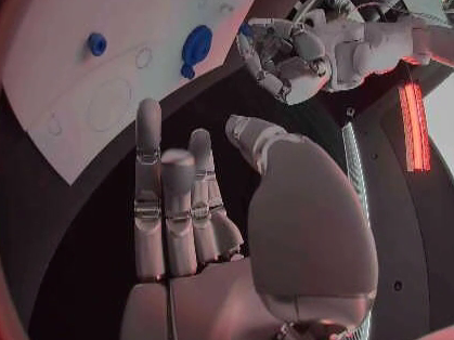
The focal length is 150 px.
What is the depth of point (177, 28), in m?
0.139
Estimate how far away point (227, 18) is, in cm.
21.1
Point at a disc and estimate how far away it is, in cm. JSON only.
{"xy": [196, 44], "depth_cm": 18.4}
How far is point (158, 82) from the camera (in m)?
0.183
